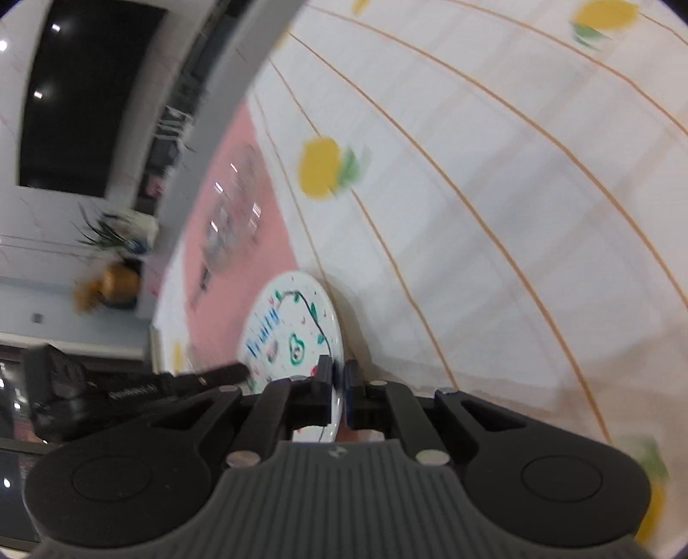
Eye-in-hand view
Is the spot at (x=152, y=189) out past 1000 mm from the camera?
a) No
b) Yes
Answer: b)
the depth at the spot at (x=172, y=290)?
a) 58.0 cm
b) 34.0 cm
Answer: a)
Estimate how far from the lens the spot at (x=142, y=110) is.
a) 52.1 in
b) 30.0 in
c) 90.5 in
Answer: a)
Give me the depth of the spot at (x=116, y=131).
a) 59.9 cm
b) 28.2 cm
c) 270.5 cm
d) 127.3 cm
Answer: d)
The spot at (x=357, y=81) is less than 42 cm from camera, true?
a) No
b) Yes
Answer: b)
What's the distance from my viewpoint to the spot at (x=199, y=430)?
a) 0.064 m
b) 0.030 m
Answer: a)
